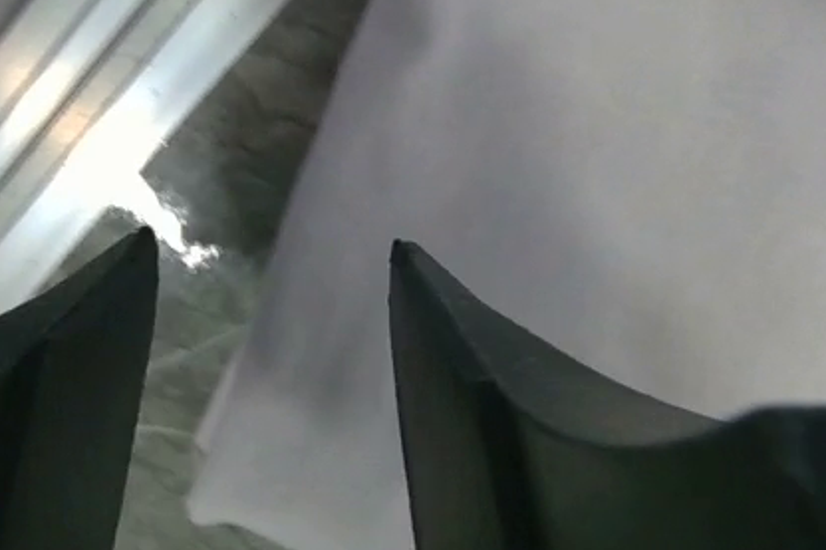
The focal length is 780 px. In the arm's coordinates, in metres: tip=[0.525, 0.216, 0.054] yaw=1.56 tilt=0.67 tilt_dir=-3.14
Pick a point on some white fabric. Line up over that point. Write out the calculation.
White fabric: at (638, 88)
Where the gripper would land: (281, 207)
Gap right in the picture ≈ 0.080 m
Gap up in the picture ≈ 0.030 m
Picture right, in the arm's axes = (cos(yaw), sin(yaw)) = (cos(1.56), sin(1.56)) = (0.011, 1.000)
Picture up, in the arm's axes = (-sin(yaw), cos(yaw)) = (-1.000, 0.011)
Move = gap right * picture right + gap up * picture up = 0.080 * (0.011, 1.000) + 0.030 * (-1.000, 0.011) = (-0.029, 0.080) m
New position = tip + move = (0.525, 0.216) + (-0.029, 0.080) = (0.496, 0.296) m
Distance to move = sqrt((-0.029)^2 + 0.080^2) = 0.085 m
Lined up to begin with (within 0.02 m)? 0.085 >= 0.02, so no
